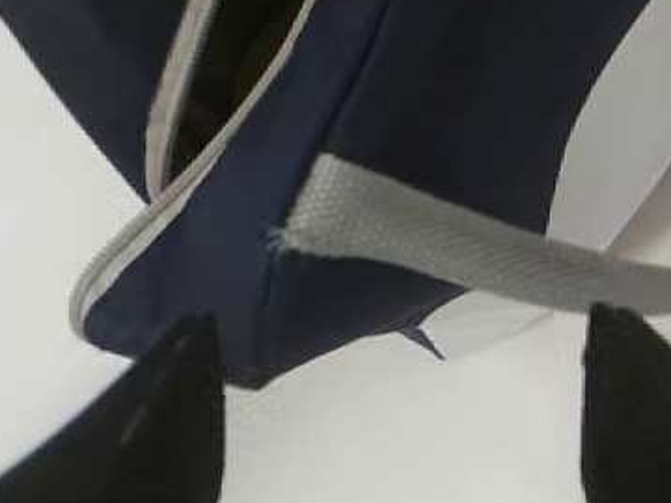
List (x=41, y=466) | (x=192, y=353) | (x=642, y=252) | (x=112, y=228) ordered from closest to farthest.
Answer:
(x=41, y=466), (x=192, y=353), (x=642, y=252), (x=112, y=228)

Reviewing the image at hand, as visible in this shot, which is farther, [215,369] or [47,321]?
[47,321]

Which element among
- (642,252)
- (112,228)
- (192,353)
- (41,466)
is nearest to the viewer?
(41,466)

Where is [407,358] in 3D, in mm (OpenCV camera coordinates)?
(30, 44, 382)

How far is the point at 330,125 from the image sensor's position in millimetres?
155

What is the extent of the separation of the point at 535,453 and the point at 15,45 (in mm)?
333

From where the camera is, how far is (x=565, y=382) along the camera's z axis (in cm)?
35.7

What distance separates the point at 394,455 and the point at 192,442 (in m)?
0.280

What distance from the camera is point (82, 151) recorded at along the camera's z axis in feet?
1.507

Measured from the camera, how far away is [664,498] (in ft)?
0.295

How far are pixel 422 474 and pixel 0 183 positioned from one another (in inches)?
10.09

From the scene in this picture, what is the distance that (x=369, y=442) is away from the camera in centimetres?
38.2

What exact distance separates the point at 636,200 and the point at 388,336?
0.116 metres

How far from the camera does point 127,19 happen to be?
0.209 metres

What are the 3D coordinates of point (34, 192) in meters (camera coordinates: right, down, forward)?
(-0.147, -0.030, 0.464)

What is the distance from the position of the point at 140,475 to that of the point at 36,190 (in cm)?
39.9

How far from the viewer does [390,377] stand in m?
0.383

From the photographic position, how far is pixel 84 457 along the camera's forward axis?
0.086 metres

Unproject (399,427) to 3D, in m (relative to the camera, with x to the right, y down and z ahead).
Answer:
(0.026, 0.071, 0.378)

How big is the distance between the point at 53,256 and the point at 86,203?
0.029 metres

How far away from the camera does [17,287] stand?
45.8cm

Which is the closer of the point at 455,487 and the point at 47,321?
the point at 455,487
